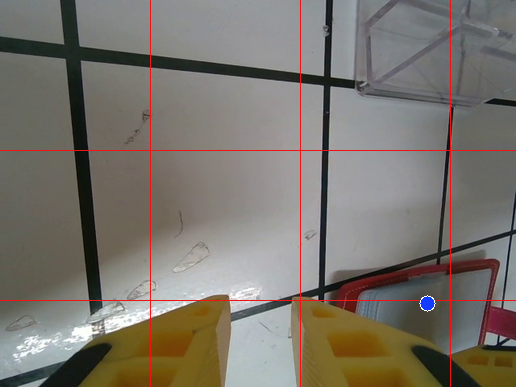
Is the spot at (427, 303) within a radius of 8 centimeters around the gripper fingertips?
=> Nope.
